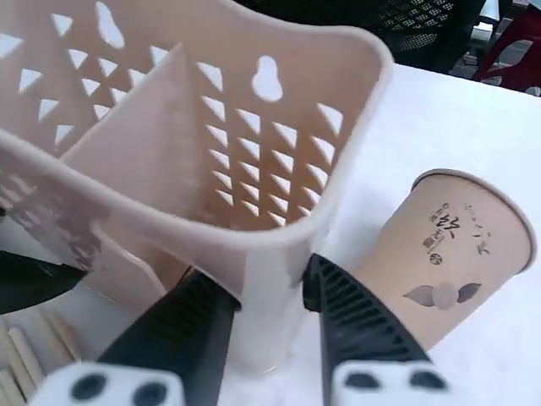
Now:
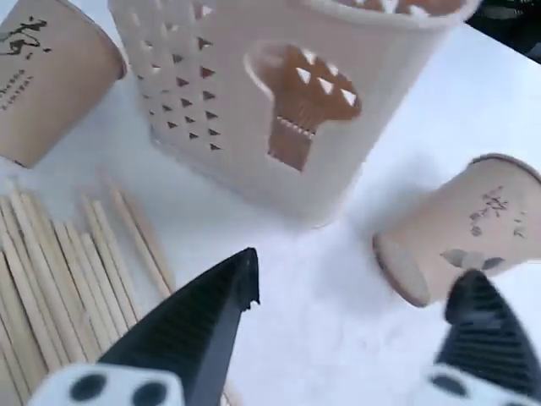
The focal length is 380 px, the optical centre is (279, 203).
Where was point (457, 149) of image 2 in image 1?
[402, 177]
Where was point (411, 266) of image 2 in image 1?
hidden
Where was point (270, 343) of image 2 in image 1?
out of view
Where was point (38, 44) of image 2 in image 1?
out of view
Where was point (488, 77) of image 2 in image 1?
[412, 101]
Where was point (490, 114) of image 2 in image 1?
[425, 135]
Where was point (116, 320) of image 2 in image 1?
out of view
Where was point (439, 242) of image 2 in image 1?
[399, 282]
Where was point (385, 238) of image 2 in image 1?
hidden
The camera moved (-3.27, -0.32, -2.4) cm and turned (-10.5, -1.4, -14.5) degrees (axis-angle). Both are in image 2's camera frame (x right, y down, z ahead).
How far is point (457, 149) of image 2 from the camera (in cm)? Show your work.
Same point in image 1: (402, 177)
Lens distortion: small
Without the rotation = (402, 177) rotated by (10.5, 1.4, 14.5) degrees = (427, 140)
Parallax in x = 427 − 457 = -30 px
Pixels from centre = 427 − 279 = 148 px
Depth = (focal length × move right − pixels from centre × move ahead) / parallax = (380 × (-3.27) − 148 × (-2.4)) / (-30) = (-1242.6 − (-355.2)) / (-30) = -887.4 / (-30) = 29.6 cm
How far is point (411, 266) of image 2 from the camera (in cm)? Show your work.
Same point in image 1: hidden, so can't triangulate
Estimated depth ≈ 21.0 cm
